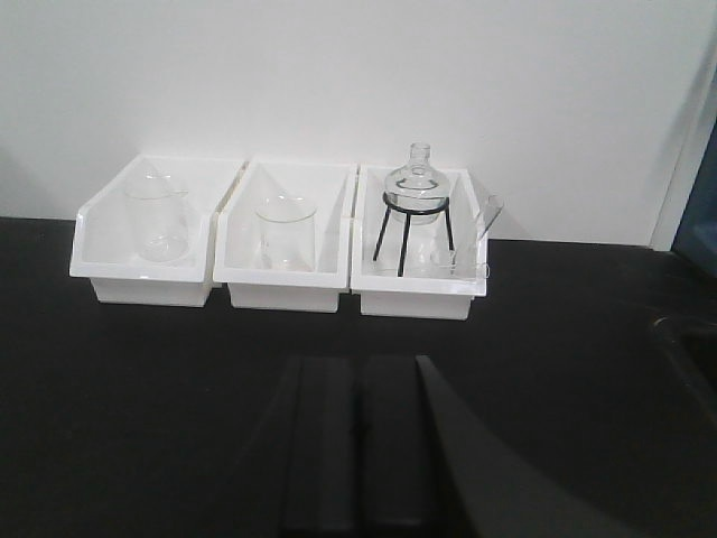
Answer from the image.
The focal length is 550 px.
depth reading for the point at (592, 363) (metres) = 0.607
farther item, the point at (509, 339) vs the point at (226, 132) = point at (226, 132)
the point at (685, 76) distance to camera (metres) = 0.715
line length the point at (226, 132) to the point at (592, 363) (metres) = 0.553
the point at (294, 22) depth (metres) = 0.700
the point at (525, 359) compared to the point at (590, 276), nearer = point at (525, 359)
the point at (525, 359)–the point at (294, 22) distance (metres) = 0.494
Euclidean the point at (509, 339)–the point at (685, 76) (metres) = 0.416
